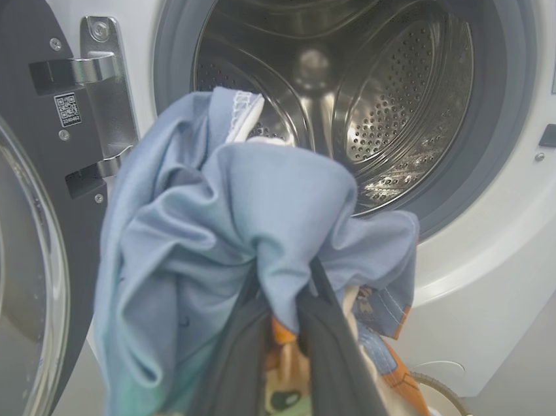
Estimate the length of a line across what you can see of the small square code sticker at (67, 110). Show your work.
True size ≈ 2.1 cm
Edge pixels: (63, 94), (72, 125)
Size in the image = sqrt((72 - 63)^2 + (125 - 94)^2) = 32 px
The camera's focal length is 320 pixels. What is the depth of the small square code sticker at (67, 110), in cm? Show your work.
Depth = focal length * true size / size in the image = 320 * 2.1 / 32 = 21.0 cm
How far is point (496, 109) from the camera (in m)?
0.293
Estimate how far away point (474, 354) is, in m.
0.466
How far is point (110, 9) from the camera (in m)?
0.231
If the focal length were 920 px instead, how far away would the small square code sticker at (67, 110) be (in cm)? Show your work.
Depth = focal length * true size / size in the image = 920 * 2.1 / 32 = 60.4 cm
